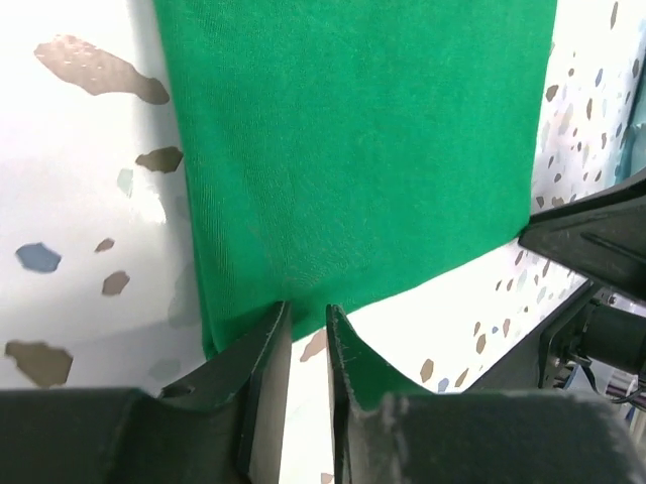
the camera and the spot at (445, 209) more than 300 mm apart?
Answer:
No.
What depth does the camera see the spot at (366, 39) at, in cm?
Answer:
Estimated at 14.3 cm.
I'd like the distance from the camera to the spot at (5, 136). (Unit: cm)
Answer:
9.2 cm from the camera.
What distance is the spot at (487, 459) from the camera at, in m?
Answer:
The spot at (487, 459) sits about 0.030 m away.
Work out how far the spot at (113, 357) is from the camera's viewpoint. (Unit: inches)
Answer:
The depth is 4.8 in.
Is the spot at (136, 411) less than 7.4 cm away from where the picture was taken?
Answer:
Yes.
